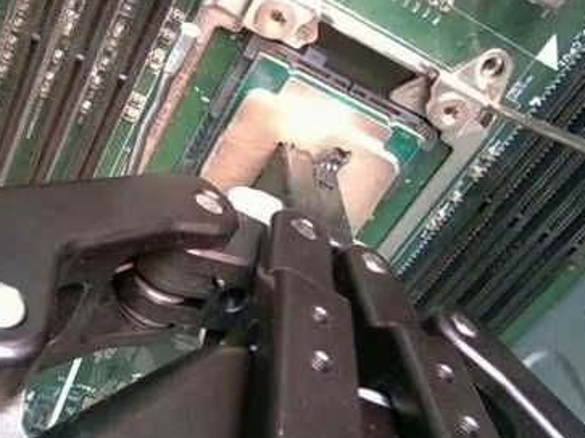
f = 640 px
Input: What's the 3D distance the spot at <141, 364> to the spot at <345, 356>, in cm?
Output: 12.3
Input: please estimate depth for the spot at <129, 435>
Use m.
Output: 0.063
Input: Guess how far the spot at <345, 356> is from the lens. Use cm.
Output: 8.5
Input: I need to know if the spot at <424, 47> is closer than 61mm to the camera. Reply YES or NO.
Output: NO
